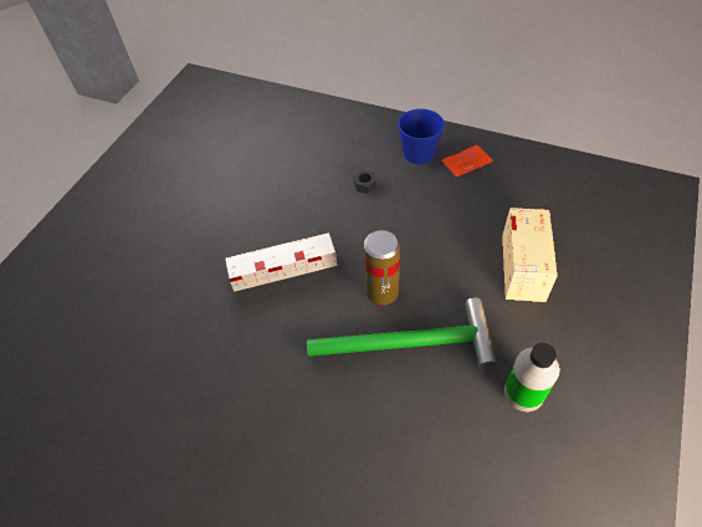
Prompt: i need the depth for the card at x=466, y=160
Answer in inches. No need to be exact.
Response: 43 inches

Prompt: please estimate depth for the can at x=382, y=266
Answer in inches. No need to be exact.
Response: 32 inches

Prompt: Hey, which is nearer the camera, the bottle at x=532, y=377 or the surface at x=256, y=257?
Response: The bottle at x=532, y=377

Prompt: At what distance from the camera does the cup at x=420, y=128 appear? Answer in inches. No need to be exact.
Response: 43 inches

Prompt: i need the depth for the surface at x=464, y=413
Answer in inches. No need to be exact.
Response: 31 inches

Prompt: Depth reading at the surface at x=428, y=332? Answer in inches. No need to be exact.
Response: 33 inches

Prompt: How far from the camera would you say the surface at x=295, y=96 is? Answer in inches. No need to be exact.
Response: 49 inches

